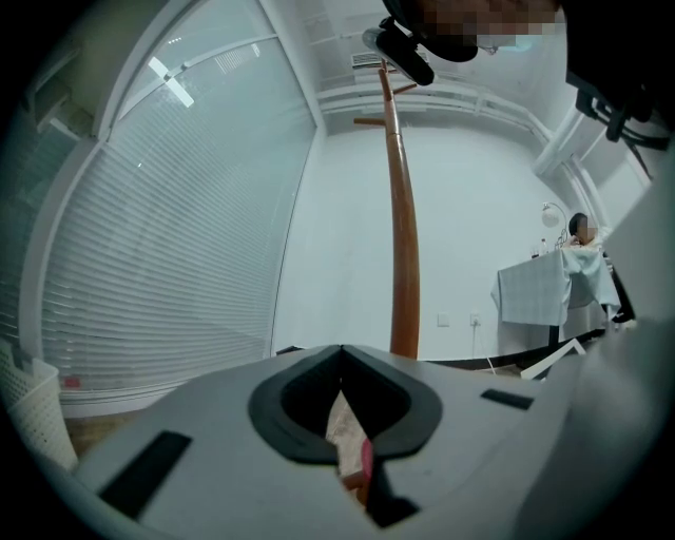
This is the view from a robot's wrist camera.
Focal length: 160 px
<question>What is the Euclidean distance between the surface at 217,217 and the pole located at 401,232? Answer in a sentence.</question>
<answer>Between the surface at 217,217 and the pole located at 401,232, the distance is 69.5 cm.</answer>
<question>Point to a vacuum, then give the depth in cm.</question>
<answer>I don't see a vacuum.</answer>
